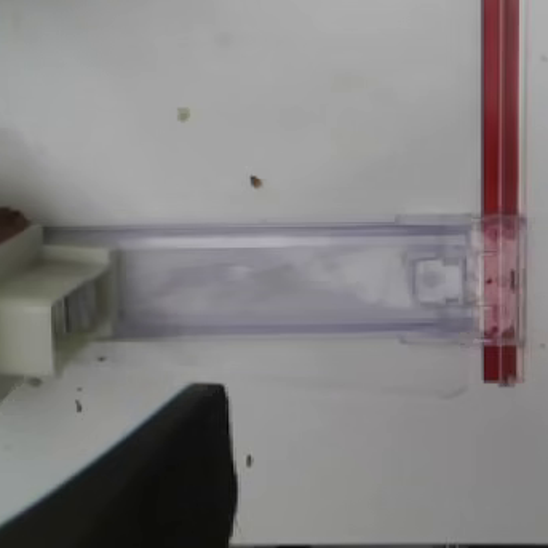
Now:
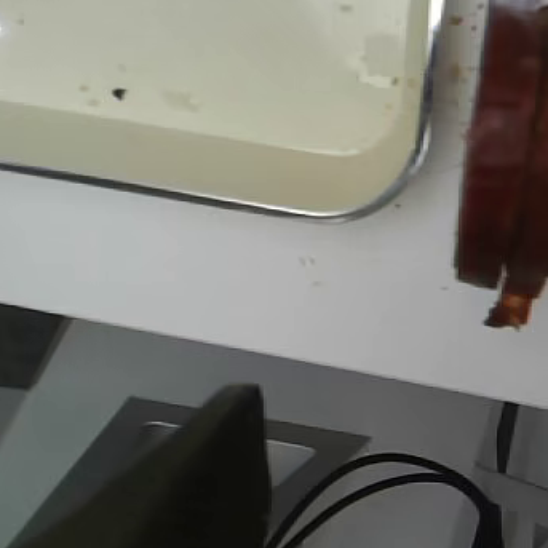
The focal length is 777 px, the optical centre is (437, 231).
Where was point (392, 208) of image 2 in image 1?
out of view
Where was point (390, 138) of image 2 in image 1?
out of view
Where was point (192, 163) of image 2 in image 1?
out of view
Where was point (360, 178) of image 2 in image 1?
out of view
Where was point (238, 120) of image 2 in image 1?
out of view
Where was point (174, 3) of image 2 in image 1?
out of view
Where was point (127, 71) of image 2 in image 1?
out of view
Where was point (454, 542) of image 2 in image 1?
out of view
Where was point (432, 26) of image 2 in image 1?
out of view
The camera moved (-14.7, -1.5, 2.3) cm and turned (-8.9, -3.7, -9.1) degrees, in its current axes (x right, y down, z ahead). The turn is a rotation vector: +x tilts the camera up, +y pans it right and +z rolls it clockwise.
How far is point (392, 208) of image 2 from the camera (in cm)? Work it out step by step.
Same point in image 1: out of view, so can't triangulate
Depth ~ 22.6 cm
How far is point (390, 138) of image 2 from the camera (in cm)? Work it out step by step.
Same point in image 1: out of view, so can't triangulate
Depth ~ 21.5 cm
